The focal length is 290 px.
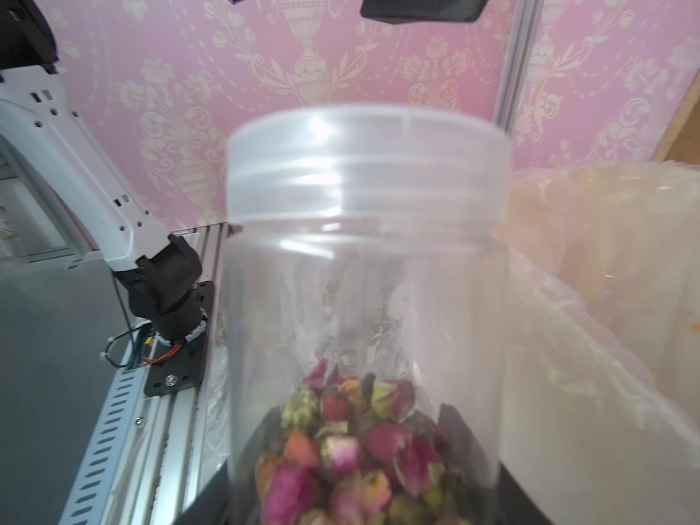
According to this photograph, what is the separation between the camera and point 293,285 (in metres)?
0.057

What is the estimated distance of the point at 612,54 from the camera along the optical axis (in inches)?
19.78

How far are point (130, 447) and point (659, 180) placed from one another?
0.573 m

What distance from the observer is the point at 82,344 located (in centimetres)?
47.1

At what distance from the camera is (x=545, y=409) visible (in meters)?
0.119

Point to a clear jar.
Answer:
[364,272]

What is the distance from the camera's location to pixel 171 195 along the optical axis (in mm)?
662

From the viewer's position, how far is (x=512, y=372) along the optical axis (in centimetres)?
13.4

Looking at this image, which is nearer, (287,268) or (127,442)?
(287,268)

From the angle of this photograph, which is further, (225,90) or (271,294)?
(225,90)

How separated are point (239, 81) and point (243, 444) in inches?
26.03

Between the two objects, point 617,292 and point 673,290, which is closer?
point 673,290

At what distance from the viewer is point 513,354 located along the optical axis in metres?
0.133

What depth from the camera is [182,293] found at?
0.416 meters

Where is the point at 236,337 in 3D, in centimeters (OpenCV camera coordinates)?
(-2.5, 1.5, 6.5)

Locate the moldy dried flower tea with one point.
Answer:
(346, 445)

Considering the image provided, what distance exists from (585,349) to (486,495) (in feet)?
0.253

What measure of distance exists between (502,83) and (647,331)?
65.3 cm

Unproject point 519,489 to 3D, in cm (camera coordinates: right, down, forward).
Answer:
(3.6, 4.5, 6.2)
